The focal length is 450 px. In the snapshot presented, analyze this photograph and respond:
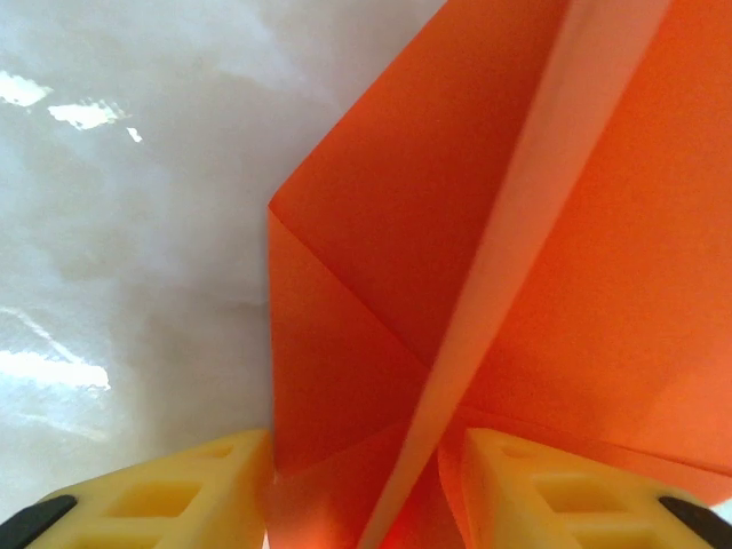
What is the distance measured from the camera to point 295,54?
0.07m

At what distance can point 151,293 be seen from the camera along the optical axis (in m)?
0.08

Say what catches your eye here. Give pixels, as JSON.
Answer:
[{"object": "paper plane", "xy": [515, 229]}]

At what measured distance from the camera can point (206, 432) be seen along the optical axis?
88 mm

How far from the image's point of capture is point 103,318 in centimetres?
7.7

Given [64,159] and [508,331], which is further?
[508,331]

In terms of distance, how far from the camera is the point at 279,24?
70mm

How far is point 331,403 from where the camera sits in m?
0.09

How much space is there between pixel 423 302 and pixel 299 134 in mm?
38

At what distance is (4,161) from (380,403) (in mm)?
75

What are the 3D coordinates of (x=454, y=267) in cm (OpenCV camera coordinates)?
(1.7, -0.2, 8.6)

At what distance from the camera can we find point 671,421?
0.11 metres

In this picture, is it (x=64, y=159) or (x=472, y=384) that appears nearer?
(x=64, y=159)

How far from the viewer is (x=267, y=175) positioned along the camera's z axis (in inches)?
3.02

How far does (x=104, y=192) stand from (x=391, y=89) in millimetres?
50

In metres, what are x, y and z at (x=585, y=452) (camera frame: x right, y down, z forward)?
(0.052, 0.041, 0.106)

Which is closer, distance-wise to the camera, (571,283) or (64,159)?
(64,159)

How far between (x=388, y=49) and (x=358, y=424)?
0.07 metres
